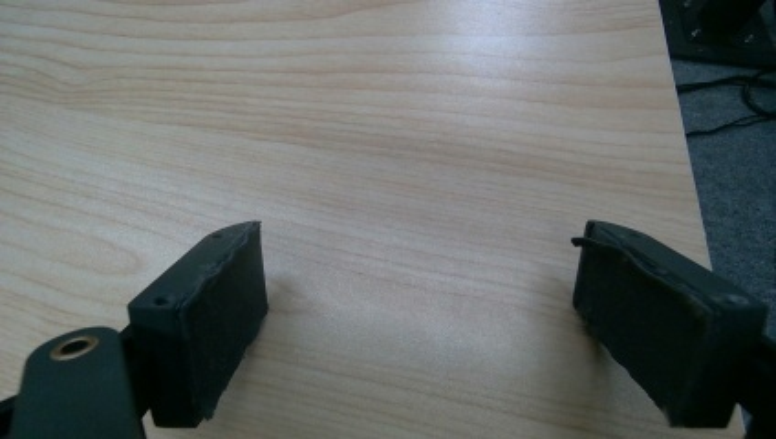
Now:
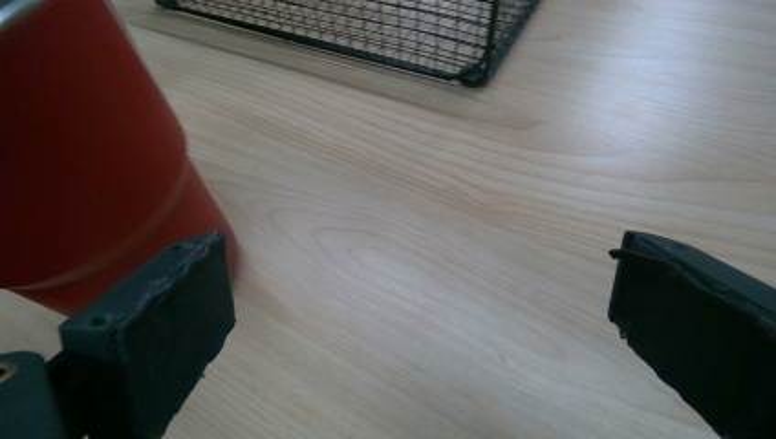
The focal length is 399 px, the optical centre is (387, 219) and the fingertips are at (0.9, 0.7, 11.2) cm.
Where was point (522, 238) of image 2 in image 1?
[123, 121]
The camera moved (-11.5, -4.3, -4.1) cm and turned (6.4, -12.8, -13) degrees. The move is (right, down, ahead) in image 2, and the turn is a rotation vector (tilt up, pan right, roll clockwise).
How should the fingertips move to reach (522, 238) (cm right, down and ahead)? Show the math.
In image 1: (123, 121)
Lens distortion: small
With the camera's turn undone = (123, 121) rotated by (-6.4, 12.8, 13) degrees = (260, 134)
Parallax in x = 260 - 522 = -262 px
Pixels from centre = 260 - 387 = -127 px
Depth = (focal length * move right - pixels from centre * move ahead) / parallax = (399 * (-11.5) - (-127) * (-4.1)) / (-262) = (-4588.5 - 520.7) / (-262) = -5109.2 / (-262) = 19.5 cm
Right of the camera = (x - centre x) * depth / focal length = (522 - 387) * 19.5 / 399 = 6.6 cm
Down from the camera = (y - centre y) * depth / focal length = (238 - 219) * 19.5 / 399 = 0.9 cm
Offset = (right, down, depth) - fingertips = (6.6, 0.9, 19.5) - (0.9, 0.7, 11.2) = (5.7, 0.2, 8.3) cm
Between the fingers? no
